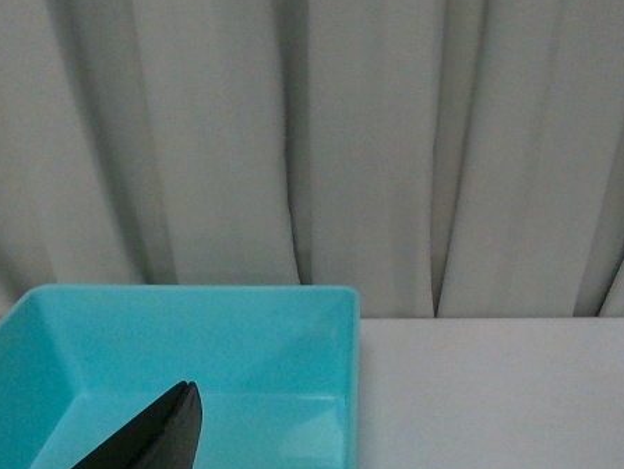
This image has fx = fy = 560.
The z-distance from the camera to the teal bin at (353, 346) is 34.2 centimetres.
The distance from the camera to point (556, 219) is 46.8 centimetres.
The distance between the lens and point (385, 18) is 39.7 centimetres.
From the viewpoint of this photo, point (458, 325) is 52.7 centimetres away.
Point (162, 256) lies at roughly 53.1 centimetres from the camera.
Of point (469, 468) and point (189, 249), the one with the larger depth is point (189, 249).
